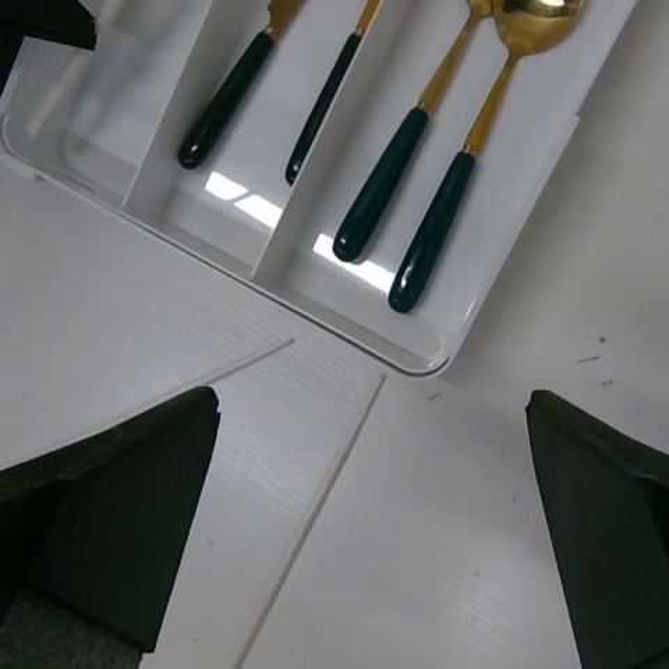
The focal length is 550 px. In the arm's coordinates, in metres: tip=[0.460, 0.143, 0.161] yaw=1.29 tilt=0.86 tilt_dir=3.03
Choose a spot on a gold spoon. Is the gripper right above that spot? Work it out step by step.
Gold spoon: pixel (533, 27)
Going straight down, the gripper lands at: (426, 366)
Error right in the image ≈ 0.049 m
Error up in the image ≈ 0.160 m
Image right, in the arm's axes = (cos(yaw), sin(yaw)) = (cos(1.29), sin(1.29)) = (0.277, 0.961)
Image up, in the arm's axes = (-sin(yaw), cos(yaw)) = (-0.961, 0.277)
Move = error right · image right + error up · image up = 0.049 · (0.277, 0.961) + 0.160 · (-0.961, 0.277) = (-0.140, 0.091) m
New position = tip + move = (0.460, 0.143) + (-0.140, 0.091) = (0.320, 0.234) m
Length of the move = √((-0.140)² + 0.091²) = 0.167 m
Lined up (within 0.02 m)? 0.167 ≥ 0.02, so no
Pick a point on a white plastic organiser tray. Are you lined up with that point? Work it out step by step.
White plastic organiser tray: pixel (110, 140)
Going straight down, the gripper lands at: (426, 366)
Error right in the image ≈ -0.187 m
Error up in the image ≈ 0.125 m
Image right, in the arm's axes = (cos(yaw), sin(yaw)) = (cos(1.29), sin(1.29)) = (0.277, 0.961)
Image up, in the arm's axes = (-sin(yaw), cos(yaw)) = (-0.961, 0.277)
Move = error right · image right + error up · image up = -0.187 · (0.277, 0.961) + 0.125 · (-0.961, 0.277) = (-0.172, -0.145) m
New position = tip + move = (0.460, 0.143) + (-0.172, -0.145) = (0.288, -0.002) m
Length of the move = √((-0.172)² + (-0.145)²) = 0.225 m
Lined up (within 0.02 m)? 0.225 ≥ 0.02, so no
